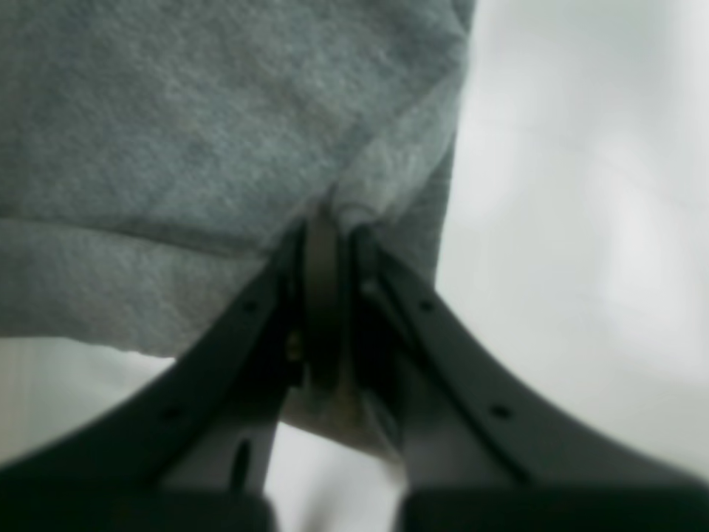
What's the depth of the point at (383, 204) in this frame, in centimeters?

Around 11.7 centimeters

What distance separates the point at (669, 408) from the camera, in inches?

Around 4.1 inches

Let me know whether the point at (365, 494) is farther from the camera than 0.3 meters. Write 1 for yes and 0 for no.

0

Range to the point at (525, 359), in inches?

Around 4.6 inches

